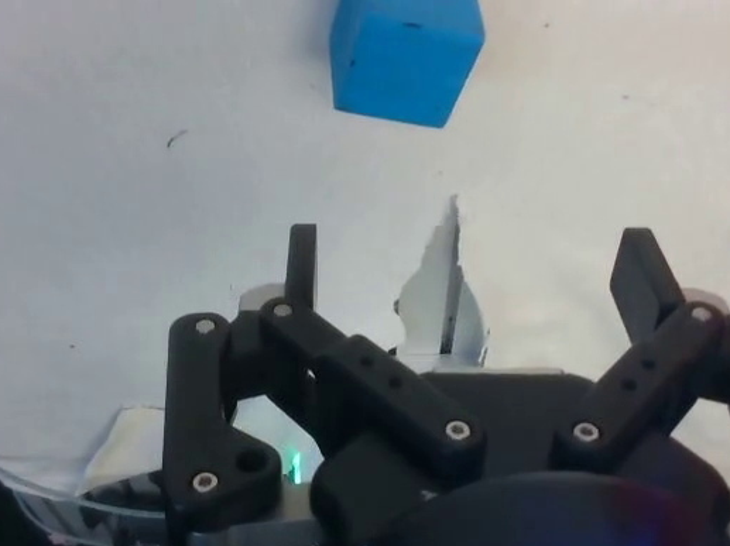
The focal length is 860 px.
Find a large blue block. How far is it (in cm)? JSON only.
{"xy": [404, 55], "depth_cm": 34.0}
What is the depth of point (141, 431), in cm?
68.7
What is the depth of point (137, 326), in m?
0.577
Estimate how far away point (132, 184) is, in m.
0.465
